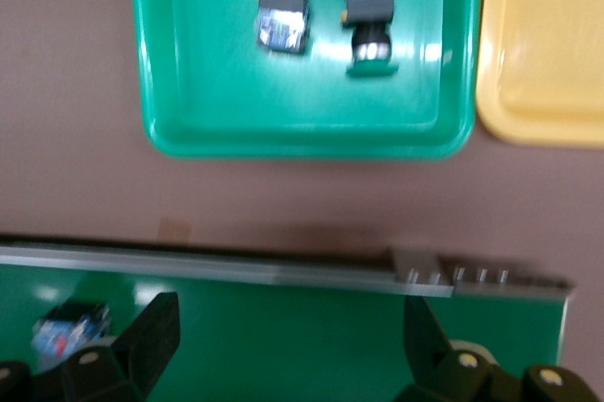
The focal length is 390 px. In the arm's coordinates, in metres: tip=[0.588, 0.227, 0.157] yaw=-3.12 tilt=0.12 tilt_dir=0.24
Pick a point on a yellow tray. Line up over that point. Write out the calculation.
Yellow tray: pixel (557, 76)
Spot straight below the gripper: (327, 209)
Gap right in the picture ~ 0.175 m
Gap up in the picture ~ 0.105 m
Picture right, in the arm's axes = (cos(yaw), sin(yaw)) = (cos(-3.12), sin(-3.12)) = (-1.000, -0.022)
Picture up, in the arm's axes = (-sin(yaw), cos(yaw)) = (0.022, -1.000)
Move = gap right * picture right + gap up * picture up = 0.175 * (-1.000, -0.022) + 0.105 * (0.022, -1.000) = (-0.173, -0.109) m
Goal = tip + move = (0.588, 0.227) + (-0.173, -0.109) = (0.415, 0.118) m
Distance to move = sqrt((-0.173)**2 + (-0.109)**2) = 0.204 m
Lined up to begin with (within 0.02 m)? 0.204 >= 0.02, so no
